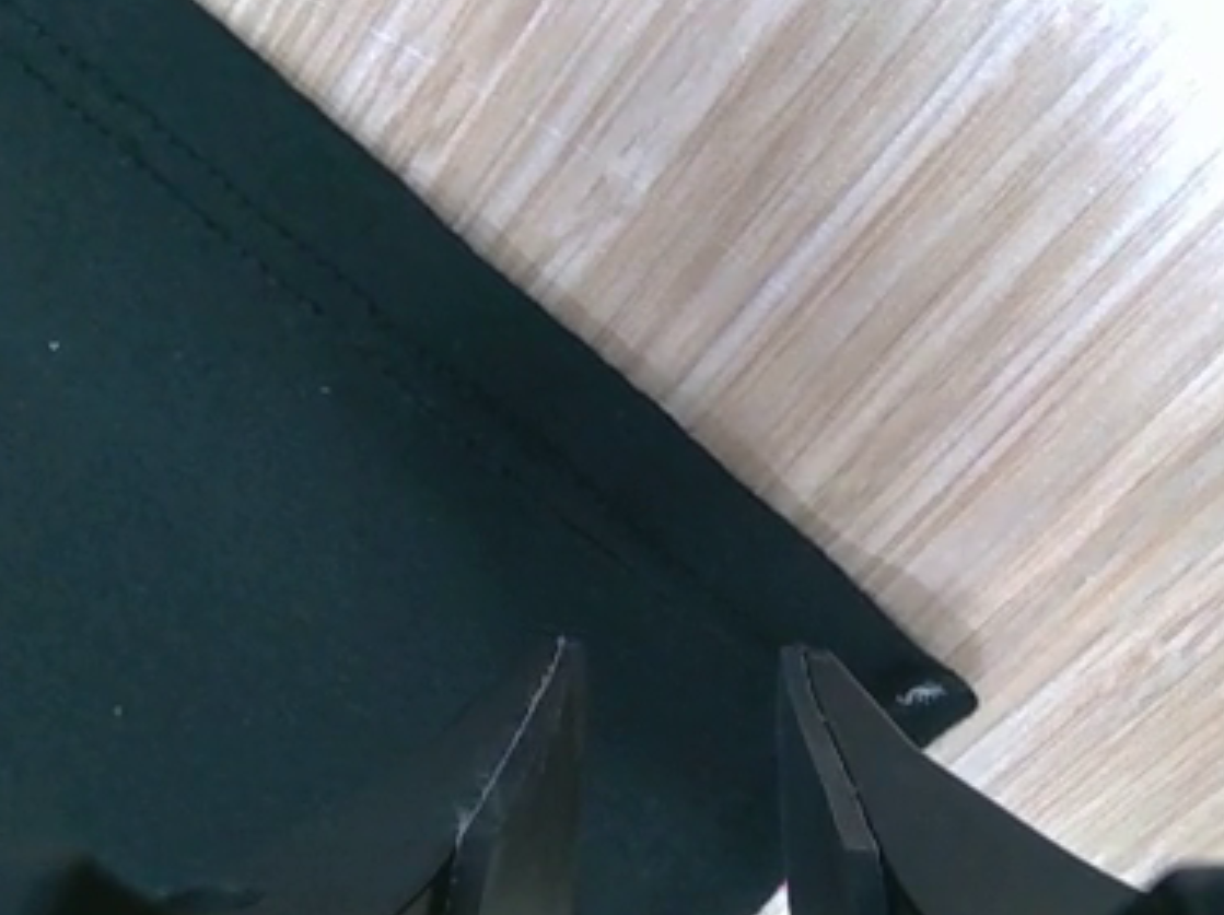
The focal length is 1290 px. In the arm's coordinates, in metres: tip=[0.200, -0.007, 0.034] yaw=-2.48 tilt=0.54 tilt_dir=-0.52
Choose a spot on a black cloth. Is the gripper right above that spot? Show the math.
Black cloth: pixel (113, 473)
Spot straight below the gripper: (720, 588)
Gap right in the picture ≈ -0.089 m
Gap up in the picture ≈ 0.010 m
Picture right, in the arm's axes = (cos(yaw), sin(yaw)) = (cos(-2.48), sin(-2.48)) = (-0.789, -0.614)
Picture up, in the arm's axes = (-sin(yaw), cos(yaw)) = (0.614, -0.789)
Move = gap right × picture right + gap up × picture up = -0.089 × (-0.789, -0.614) + 0.010 × (0.614, -0.789) = (0.076, 0.047) m
New position = tip + move = (0.200, -0.007) + (0.076, 0.047) = (0.276, 0.040) m
Distance to move = √(0.076² + 0.047²) = 0.089 m
Lined up (within 0.02 m)? 0.089 ≥ 0.02, so no
